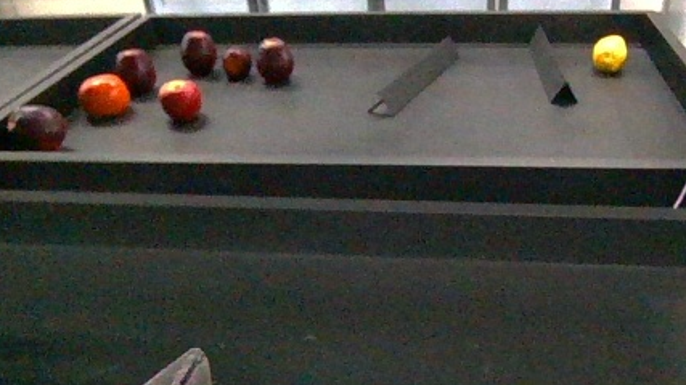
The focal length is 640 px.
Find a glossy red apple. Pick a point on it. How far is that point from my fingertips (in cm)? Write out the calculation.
Where the fingertips would meet: at (469, 377), depth: about 10.0 cm
Glossy red apple: at (275, 61), depth: about 126.2 cm
Ahead = object depth - fingertip depth = 126.2 - 10.0 = 116.2 cm
Right of the fingertips: about -29.2 cm
Down from the fingertips: about -36.3 cm
Straight-line distance = sqrt(ahead^2 + right^2 + down^2) = sqrt(116.2^2 + (-29.2)^2 + (-36.3)^2) = 125.2 cm
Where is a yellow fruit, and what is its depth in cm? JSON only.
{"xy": [609, 48], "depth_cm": 130.5}
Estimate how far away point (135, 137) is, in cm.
109.2
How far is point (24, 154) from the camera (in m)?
0.933
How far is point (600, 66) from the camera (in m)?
1.332
